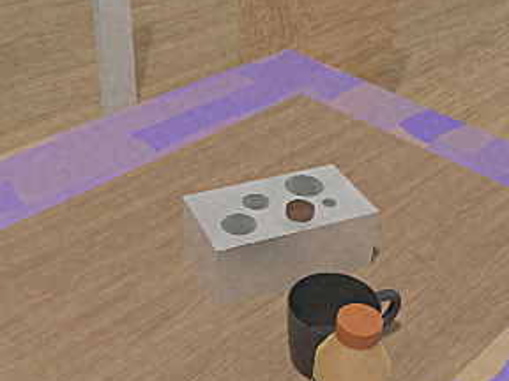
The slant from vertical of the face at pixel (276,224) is 90 degrees.
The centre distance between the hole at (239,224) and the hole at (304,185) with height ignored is 9.3 cm.
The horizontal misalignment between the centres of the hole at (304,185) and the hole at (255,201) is 5.7 cm.
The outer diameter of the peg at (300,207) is 2.7 cm.
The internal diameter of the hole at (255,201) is 2.7 cm.
